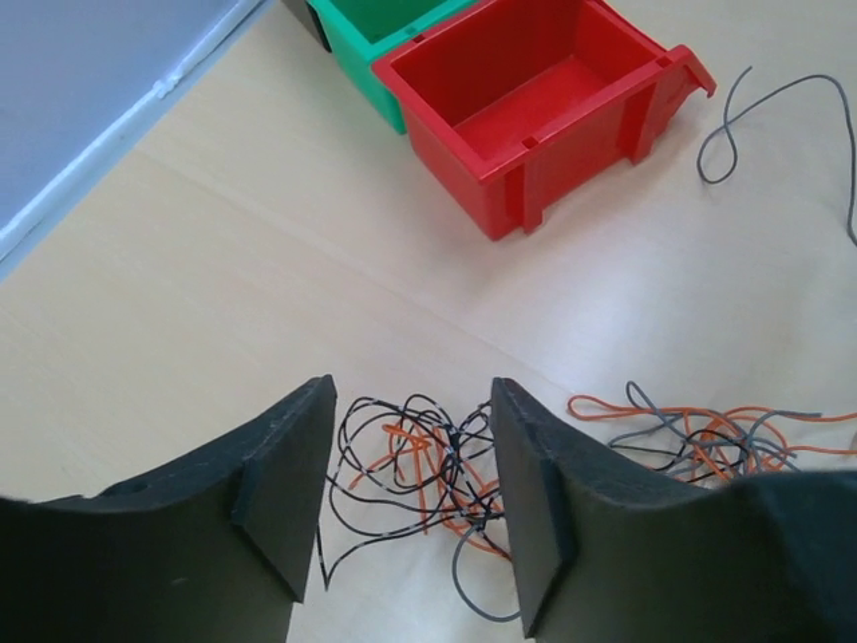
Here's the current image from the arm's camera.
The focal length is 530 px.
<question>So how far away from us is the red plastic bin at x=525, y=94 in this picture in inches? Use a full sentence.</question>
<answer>The estimated depth of the red plastic bin from the camera is 15.4 in.</answer>
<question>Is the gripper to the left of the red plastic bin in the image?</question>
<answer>yep</answer>
